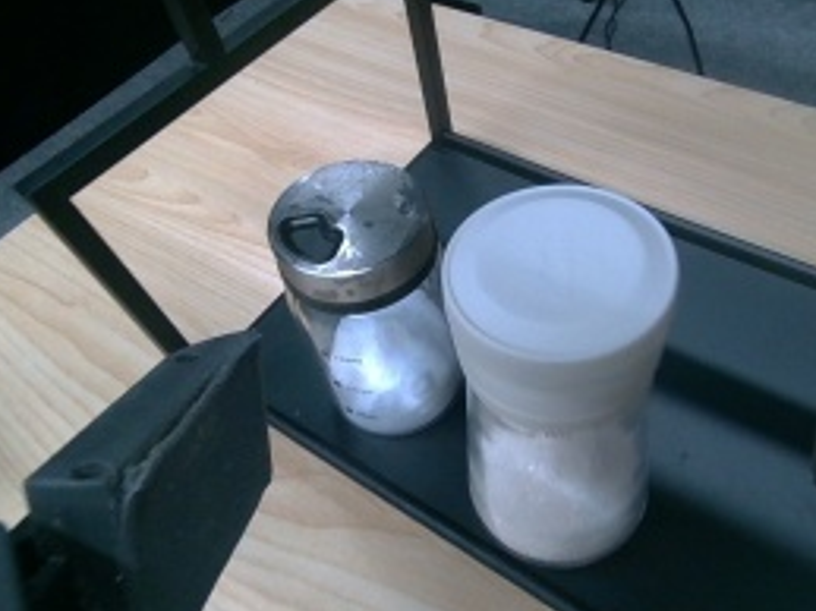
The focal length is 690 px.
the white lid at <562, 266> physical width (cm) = 5.1
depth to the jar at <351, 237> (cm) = 21.7
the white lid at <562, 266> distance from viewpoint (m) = 0.160
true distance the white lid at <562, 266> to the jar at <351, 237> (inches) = 3.3
